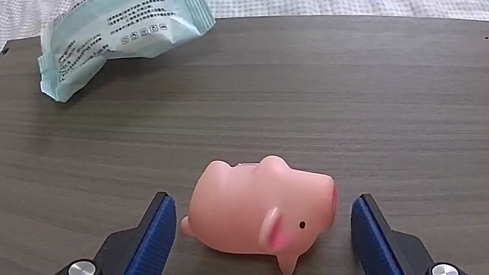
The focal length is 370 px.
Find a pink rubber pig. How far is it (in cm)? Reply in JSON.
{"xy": [268, 207], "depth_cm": 10.1}
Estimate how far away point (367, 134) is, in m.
0.15
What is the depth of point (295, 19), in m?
0.19
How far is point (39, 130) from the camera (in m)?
0.18
